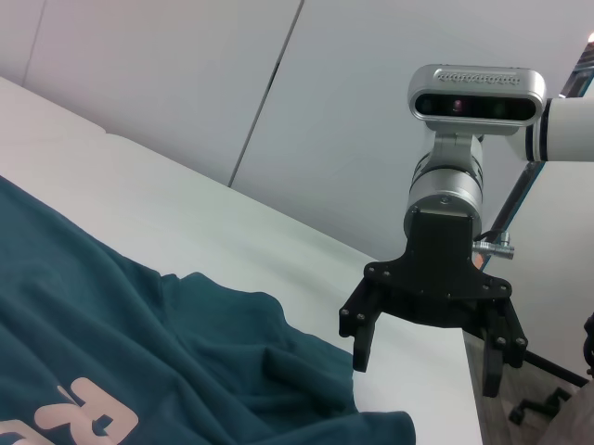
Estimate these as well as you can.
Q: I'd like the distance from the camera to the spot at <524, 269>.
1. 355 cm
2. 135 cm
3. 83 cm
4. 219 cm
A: 4
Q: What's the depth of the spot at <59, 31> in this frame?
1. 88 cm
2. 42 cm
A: 1
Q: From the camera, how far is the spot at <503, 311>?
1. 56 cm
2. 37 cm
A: 2
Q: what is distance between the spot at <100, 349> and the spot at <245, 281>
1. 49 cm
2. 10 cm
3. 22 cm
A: 3
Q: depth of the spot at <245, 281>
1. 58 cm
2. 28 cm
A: 1
